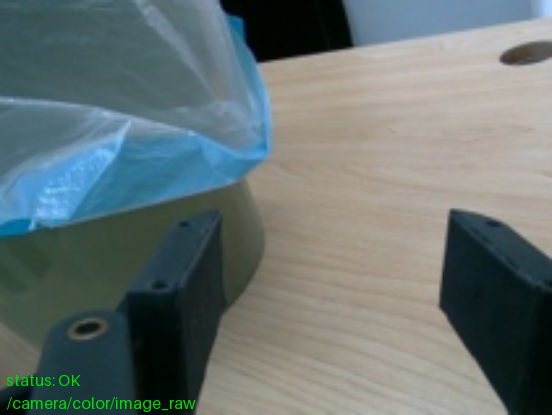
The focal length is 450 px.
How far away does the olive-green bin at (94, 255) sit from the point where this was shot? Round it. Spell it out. Eight inches.
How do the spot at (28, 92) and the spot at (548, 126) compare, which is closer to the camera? The spot at (28, 92).
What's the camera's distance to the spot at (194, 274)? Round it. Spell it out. Three inches.
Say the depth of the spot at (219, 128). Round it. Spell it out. Eight inches.
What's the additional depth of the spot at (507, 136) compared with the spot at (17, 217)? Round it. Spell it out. Six inches.
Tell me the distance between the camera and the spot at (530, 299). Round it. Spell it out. Three inches.
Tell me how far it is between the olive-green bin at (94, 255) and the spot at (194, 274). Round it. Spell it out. Five inches.
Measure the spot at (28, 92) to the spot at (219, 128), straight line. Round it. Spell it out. Three inches.
